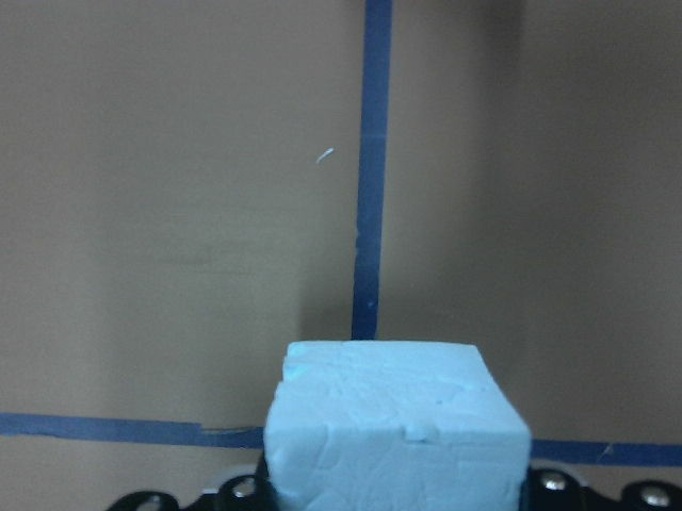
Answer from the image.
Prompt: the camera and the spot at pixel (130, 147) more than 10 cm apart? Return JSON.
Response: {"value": true}

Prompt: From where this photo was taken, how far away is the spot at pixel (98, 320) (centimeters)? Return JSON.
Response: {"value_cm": 19.8}

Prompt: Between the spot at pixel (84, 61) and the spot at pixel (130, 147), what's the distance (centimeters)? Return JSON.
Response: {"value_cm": 3.6}

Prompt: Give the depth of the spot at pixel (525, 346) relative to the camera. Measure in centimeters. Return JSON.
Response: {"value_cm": 19.6}

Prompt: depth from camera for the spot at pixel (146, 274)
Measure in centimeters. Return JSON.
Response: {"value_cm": 19.6}

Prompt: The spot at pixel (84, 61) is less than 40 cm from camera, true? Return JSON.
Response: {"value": true}

